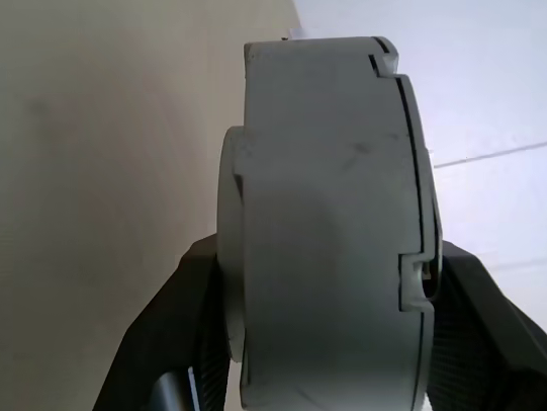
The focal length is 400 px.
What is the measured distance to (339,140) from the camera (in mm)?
71

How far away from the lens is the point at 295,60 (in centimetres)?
8.6

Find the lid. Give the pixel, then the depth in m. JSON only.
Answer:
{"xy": [416, 187], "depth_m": 0.067}

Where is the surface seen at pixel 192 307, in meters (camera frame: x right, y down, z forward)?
(-0.013, 0.017, 0.066)

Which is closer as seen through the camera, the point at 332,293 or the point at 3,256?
the point at 332,293

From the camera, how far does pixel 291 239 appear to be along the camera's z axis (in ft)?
0.213

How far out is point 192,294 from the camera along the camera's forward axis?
0.069 meters

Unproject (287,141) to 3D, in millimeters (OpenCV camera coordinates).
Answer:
(2, -11, 71)

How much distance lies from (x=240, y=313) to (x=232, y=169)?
0.092 ft

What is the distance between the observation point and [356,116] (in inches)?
2.91

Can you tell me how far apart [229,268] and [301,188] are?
0.022 m

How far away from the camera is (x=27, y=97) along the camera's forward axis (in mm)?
117

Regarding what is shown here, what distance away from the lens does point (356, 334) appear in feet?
0.209

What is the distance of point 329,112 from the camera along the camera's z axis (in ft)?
0.245

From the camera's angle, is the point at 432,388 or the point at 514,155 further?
the point at 514,155

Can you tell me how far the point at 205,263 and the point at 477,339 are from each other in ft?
0.157
